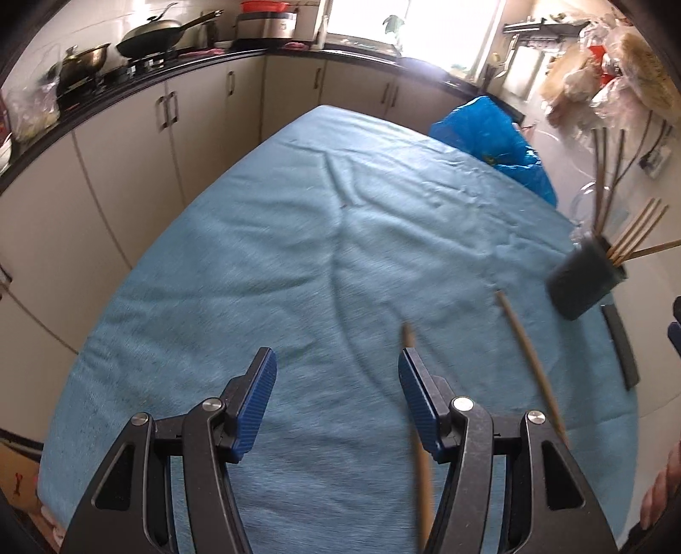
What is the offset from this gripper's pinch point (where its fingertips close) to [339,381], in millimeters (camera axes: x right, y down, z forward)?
(1, 24, 23)

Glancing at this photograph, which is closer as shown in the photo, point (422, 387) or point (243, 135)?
point (422, 387)

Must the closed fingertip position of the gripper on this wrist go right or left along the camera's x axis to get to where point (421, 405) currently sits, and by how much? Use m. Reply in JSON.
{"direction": "right", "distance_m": 0.030}

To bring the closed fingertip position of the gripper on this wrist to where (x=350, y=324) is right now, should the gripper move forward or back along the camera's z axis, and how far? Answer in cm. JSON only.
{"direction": "forward", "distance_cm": 4.8}

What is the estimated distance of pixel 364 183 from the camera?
0.940 ft

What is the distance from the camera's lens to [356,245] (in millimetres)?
223

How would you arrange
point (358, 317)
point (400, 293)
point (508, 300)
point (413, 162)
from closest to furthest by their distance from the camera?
point (358, 317), point (400, 293), point (508, 300), point (413, 162)

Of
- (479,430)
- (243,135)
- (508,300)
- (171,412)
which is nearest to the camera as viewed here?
(479,430)

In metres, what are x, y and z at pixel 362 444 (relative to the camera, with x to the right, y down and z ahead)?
(0.014, 0.093, 0.132)

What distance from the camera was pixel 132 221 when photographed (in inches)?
27.77

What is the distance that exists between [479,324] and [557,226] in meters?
0.408

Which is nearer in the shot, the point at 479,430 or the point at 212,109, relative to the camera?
the point at 479,430

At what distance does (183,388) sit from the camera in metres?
0.127

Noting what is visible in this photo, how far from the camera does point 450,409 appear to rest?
2.92 inches

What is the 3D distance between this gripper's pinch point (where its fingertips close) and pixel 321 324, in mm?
46

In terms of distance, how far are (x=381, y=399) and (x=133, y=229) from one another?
1.006 metres

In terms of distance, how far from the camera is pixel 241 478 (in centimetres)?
10.6

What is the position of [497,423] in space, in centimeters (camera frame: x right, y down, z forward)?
(5.4, 4.7, 6.7)

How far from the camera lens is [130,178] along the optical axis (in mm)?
615

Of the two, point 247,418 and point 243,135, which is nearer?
point 247,418

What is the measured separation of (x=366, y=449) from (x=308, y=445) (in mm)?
34

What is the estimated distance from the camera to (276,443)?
0.123m

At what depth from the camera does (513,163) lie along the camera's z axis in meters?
0.621

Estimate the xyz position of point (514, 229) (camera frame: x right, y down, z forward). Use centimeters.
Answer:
(26.0, -8.1, 31.5)

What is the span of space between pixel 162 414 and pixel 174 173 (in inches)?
42.11

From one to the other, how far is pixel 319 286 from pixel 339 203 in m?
0.104

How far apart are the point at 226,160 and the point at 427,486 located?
1.506 metres
